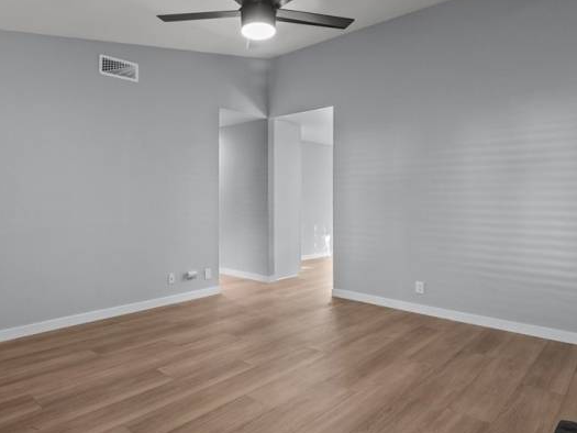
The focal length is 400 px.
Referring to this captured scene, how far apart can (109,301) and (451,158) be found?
3879mm

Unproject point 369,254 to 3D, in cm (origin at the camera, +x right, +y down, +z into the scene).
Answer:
(94, 44, 486)

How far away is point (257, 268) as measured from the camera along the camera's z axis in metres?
6.05

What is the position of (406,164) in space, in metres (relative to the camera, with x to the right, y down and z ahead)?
(1.29, -0.59, 4.55)

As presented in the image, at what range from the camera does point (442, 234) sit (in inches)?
170

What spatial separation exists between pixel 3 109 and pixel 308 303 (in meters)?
3.72

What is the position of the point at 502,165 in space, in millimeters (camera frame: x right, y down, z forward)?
(2010, -493, 3933)

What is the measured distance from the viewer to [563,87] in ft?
11.7

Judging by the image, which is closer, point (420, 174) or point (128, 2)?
point (128, 2)

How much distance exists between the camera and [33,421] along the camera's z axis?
2281 mm

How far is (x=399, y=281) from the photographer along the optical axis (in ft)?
15.2

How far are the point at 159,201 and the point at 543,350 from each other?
13.0ft

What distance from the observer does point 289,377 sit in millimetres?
2917

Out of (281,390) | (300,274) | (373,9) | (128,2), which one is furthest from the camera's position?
(300,274)

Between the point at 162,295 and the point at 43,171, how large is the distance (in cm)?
188

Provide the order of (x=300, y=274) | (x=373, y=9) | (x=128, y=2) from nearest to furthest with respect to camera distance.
(x=128, y=2)
(x=373, y=9)
(x=300, y=274)

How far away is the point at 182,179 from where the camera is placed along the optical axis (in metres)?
4.84

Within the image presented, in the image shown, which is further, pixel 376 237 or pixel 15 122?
pixel 376 237

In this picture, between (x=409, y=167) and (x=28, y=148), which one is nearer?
(x=28, y=148)

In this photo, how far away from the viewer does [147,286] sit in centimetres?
454

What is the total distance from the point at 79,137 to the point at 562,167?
4496 millimetres

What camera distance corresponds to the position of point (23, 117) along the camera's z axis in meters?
3.53

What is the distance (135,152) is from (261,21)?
7.80 ft
